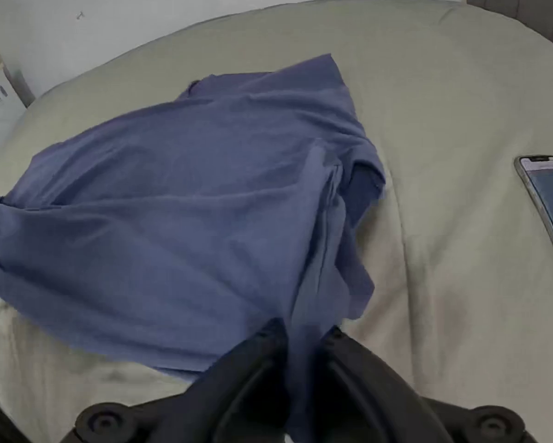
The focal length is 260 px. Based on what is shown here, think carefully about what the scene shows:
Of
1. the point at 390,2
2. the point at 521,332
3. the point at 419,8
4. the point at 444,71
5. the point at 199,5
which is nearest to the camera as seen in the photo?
the point at 521,332

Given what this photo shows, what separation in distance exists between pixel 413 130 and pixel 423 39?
28.6cm

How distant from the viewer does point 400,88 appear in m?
0.26

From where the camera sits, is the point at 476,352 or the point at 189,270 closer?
the point at 476,352

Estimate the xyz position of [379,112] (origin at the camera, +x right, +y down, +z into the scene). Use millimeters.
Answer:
(108, -115, 246)

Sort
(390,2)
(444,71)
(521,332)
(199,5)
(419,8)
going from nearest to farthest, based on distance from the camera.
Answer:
(521,332) → (444,71) → (419,8) → (390,2) → (199,5)

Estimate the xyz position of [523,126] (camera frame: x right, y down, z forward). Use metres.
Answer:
(0.275, -0.104, 0.191)

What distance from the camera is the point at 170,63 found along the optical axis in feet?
1.62

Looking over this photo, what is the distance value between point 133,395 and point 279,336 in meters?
0.16

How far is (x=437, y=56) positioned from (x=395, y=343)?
0.40 metres

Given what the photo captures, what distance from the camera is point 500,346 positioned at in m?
0.12

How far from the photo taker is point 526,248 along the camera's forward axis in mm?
139

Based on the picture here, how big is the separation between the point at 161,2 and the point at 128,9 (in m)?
0.15

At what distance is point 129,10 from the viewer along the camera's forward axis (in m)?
0.72

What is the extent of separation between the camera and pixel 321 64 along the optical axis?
0.897 feet

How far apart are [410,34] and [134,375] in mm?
611

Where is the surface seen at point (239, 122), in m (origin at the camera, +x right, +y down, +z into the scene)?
(-0.038, -0.096, 0.243)

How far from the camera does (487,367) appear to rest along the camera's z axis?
111 mm

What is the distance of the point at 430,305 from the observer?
14.4cm

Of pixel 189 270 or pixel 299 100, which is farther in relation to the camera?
pixel 299 100

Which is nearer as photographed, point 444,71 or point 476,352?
point 476,352

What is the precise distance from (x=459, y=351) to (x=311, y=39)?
505 millimetres

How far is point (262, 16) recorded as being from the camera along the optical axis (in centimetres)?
60.3
